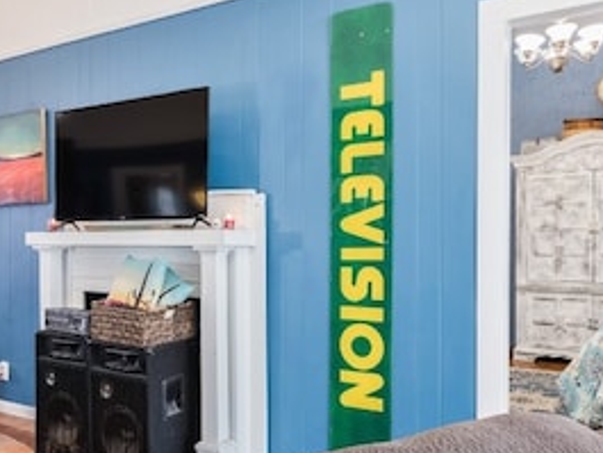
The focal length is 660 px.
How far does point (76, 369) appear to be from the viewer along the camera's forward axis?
10.9 feet

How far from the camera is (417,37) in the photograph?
9.73 feet

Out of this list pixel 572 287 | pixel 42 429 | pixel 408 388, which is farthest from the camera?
pixel 572 287

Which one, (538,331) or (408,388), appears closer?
(408,388)

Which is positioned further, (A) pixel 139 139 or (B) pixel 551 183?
(B) pixel 551 183

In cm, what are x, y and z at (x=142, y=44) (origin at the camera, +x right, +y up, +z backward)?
(-93, 104, -376)

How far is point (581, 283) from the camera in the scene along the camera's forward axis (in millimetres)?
6014

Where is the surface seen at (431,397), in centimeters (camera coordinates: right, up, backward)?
(55, -74, -287)

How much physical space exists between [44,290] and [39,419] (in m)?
0.79

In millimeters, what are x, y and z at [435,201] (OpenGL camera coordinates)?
(557, 101, -2889)

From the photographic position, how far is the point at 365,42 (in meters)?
3.08

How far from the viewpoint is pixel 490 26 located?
2.80 meters

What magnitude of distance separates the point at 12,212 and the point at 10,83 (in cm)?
88

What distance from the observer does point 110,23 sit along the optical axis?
385 cm

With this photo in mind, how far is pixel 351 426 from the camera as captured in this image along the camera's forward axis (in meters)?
3.06

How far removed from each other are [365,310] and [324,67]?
117 cm

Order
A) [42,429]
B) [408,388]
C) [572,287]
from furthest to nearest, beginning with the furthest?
[572,287] > [42,429] > [408,388]

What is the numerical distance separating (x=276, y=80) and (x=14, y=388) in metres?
2.83

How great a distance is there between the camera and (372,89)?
3.06 meters

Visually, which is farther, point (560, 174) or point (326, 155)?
point (560, 174)

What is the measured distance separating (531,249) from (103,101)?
415 cm

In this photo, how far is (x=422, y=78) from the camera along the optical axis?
2951 mm

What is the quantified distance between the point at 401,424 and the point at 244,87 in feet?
6.00
